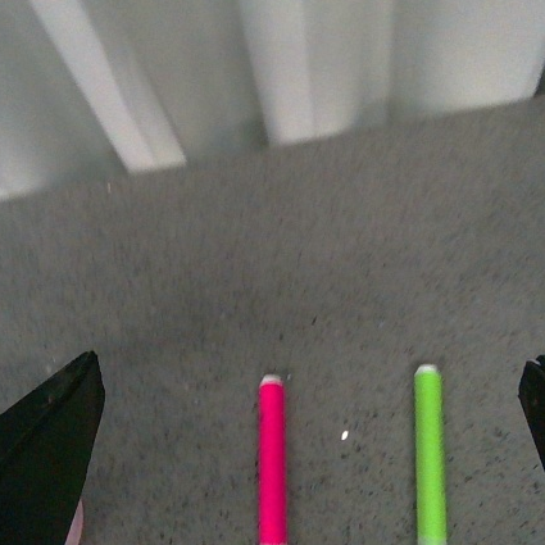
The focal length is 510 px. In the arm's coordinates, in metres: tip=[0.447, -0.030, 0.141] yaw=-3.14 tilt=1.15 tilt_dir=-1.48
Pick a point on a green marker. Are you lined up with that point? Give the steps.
Green marker: at (432, 534)
Where the gripper would land, going straight down: (354, 531)
Offset right in the image ≈ 0.042 m
Offset up in the image ≈ -0.003 m
Image right, in the arm's axes = (cos(yaw), sin(yaw)) = (cos(-3.14), sin(-3.14)) = (-1.000, -0.002)
Image up, in the arm's axes = (-sin(yaw), cos(yaw)) = (0.002, -1.000)
Move = offset right · image right + offset up · image up = 0.042 · (-1.000, -0.002) + (-0.003) · (0.002, -1.000) = (-0.042, 0.003) m
New position = tip + move = (0.447, -0.030) + (-0.042, 0.003) = (0.405, -0.027) m
Length of the move = √((-0.042)² + 0.003²) = 0.042 m
Lined up (within 0.02 m)? 0.042 ≥ 0.02, so no
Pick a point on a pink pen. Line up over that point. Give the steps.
Pink pen: at (273, 405)
Where the gripper would land, going straight down: (354, 531)
Offset right in the image ≈ -0.044 m
Offset up in the image ≈ 0.071 m
Image right, in the arm's axes = (cos(yaw), sin(yaw)) = (cos(-3.14), sin(-3.14)) = (-1.000, -0.002)
Image up, in the arm's axes = (-sin(yaw), cos(yaw)) = (0.002, -1.000)
Move = offset right · image right + offset up · image up = -0.044 · (-1.000, -0.002) + 0.071 · (0.002, -1.000) = (0.044, -0.071) m
New position = tip + move = (0.447, -0.030) + (0.044, -0.071) = (0.491, -0.101) m
Length of the move = √(0.044² + (-0.071)²) = 0.084 m
Lined up before the move (within 0.02 m)? 0.084 ≥ 0.02, so no
